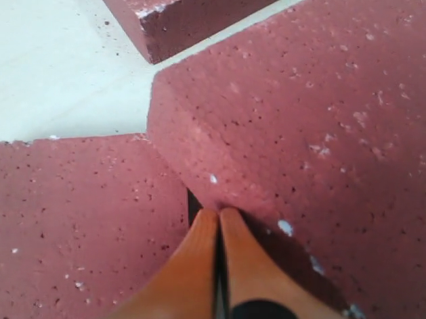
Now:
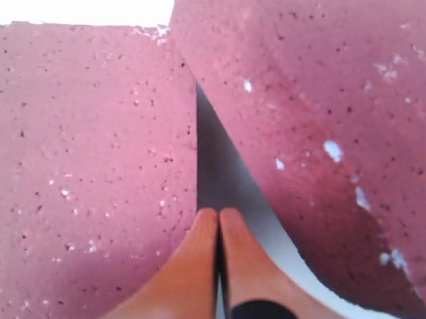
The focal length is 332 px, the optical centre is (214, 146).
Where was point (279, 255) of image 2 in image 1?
hidden
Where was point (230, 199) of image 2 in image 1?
hidden
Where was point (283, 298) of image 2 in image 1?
on the gripper
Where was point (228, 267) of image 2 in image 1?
on the gripper
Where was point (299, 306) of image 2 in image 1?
on the gripper
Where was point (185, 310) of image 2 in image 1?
on the gripper
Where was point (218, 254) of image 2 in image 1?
on the gripper
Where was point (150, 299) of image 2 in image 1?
on the gripper
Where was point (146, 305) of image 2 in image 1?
on the gripper
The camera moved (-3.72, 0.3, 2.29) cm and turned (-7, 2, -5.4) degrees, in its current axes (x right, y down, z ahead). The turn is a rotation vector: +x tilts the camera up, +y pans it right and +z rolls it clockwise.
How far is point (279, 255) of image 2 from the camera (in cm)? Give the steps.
In image 1: hidden, so can't triangulate
Depth by eye ~ 17.5 cm
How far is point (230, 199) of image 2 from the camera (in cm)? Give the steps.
In image 1: hidden, so can't triangulate
Depth by eye ~ 17.7 cm
